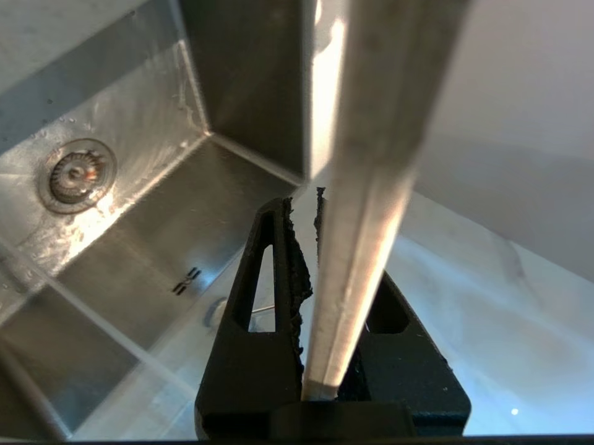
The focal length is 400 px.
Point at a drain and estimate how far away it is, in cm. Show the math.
Pixel: (79, 167)
Edges: (40, 196), (113, 156)
Apparent size = √((113 − 40)² + (196 − 156)²) = 83 px
True size ≈ 11.3 cm
Distance from the camera = focal length × true size ÷ apparent size = 400 × 11.3 ÷ 83 = 54.5 cm
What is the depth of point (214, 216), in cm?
64.4
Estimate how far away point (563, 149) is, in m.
0.525
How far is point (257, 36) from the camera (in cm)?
49.6
